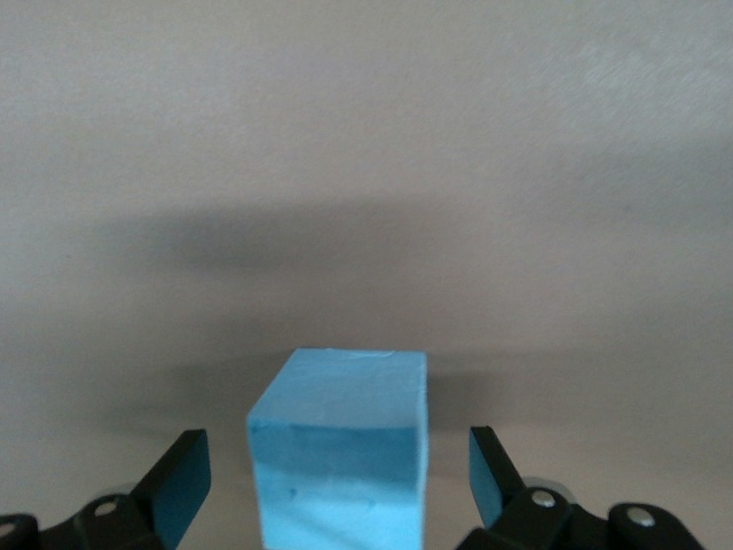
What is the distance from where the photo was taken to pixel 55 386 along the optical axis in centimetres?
23.9

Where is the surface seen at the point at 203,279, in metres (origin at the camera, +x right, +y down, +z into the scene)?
(-0.079, 0.001, 0.210)

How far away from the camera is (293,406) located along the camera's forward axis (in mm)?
155

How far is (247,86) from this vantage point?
0.603 feet

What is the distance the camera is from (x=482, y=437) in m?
0.14

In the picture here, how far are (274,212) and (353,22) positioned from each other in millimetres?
83

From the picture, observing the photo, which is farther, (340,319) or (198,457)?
(340,319)

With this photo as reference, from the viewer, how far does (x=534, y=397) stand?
196mm

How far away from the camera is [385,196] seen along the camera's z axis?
18.6cm

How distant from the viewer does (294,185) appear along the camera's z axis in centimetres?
19.1

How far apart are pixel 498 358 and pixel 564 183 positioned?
0.255 feet

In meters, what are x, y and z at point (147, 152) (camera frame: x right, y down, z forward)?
(-0.100, -0.056, 0.199)

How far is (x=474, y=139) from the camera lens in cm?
17.4

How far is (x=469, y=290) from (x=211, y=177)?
12.4cm

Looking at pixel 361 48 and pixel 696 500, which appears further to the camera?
pixel 696 500

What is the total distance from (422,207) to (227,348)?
0.12 metres

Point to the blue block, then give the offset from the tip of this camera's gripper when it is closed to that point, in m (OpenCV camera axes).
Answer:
(339, 446), offset (0.001, -0.005, -0.022)

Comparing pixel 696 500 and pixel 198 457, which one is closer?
pixel 198 457
